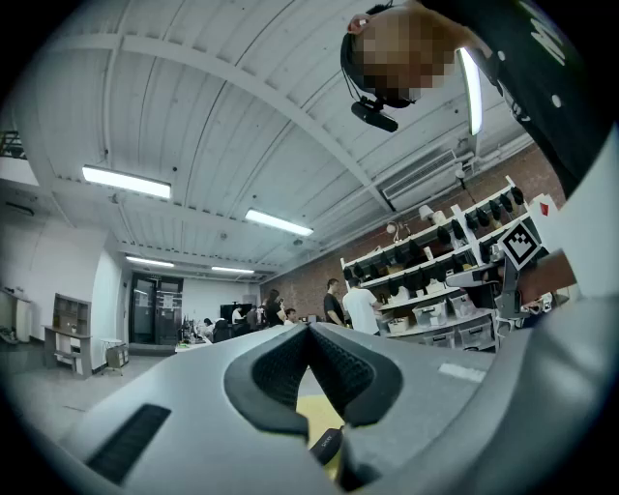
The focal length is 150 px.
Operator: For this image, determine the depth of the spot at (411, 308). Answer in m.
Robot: Maybe 2.085 m.
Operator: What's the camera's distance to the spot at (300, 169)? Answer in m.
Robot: The spot at (300, 169) sits about 1.839 m away.
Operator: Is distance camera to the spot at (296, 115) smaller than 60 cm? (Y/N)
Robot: N
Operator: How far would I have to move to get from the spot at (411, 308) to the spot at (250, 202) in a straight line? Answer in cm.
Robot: I'd say 322.5 cm.
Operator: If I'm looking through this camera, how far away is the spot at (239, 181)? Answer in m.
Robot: Around 1.811 m.
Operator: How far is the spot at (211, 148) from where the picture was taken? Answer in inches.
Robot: The camera is 50.5 in from the spot at (211, 148).
